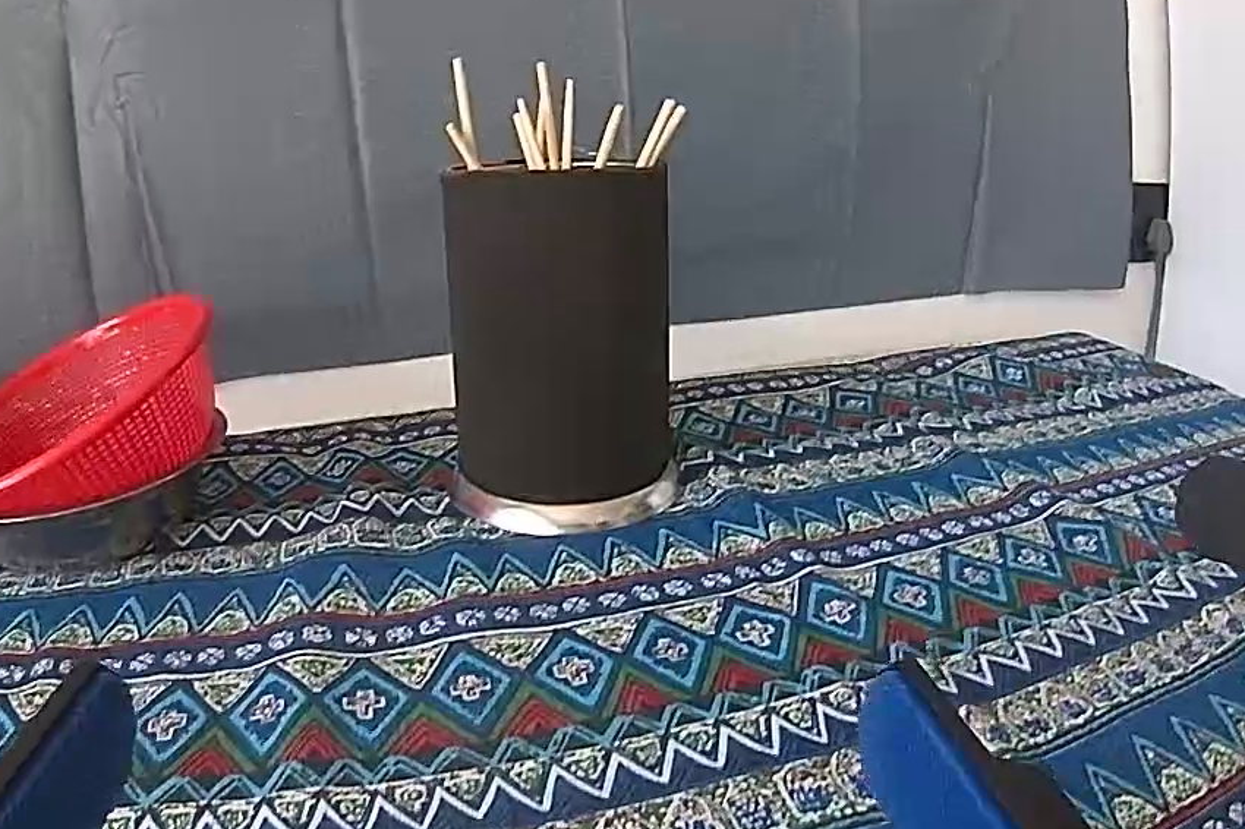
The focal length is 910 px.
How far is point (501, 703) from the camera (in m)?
0.297
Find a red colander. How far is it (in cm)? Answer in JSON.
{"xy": [148, 410], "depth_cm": 37.3}
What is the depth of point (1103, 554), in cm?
34.4
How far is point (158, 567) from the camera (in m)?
0.396
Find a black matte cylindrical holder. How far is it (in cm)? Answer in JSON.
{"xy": [555, 258], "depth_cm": 38.0}
